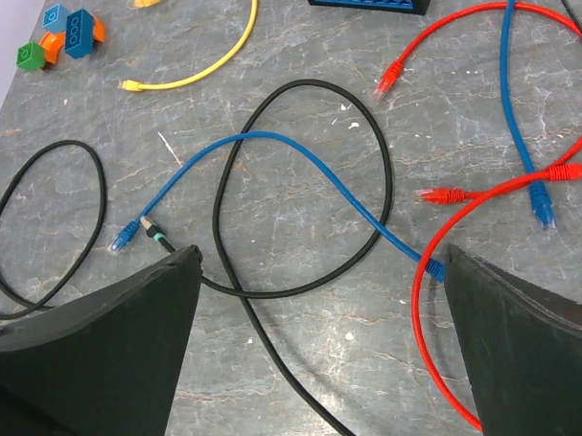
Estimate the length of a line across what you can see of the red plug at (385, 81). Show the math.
Physical size ≈ 4.4 cm
Edges: (374, 98), (400, 62)
Size in the image = √((400 − 374)² + (98 − 62)²) = 44 px
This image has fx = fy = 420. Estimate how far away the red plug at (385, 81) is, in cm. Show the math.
Depth = focal length × physical size / size in the image = 420 × 4.4 / 44 = 42.0 cm
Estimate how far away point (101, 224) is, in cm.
49.9
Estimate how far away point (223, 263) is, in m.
0.419
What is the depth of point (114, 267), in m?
0.477
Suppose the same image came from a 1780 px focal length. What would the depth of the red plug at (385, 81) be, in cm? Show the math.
Depth = focal length × physical size / size in the image = 1780 × 4.4 / 44 = 178.0 cm
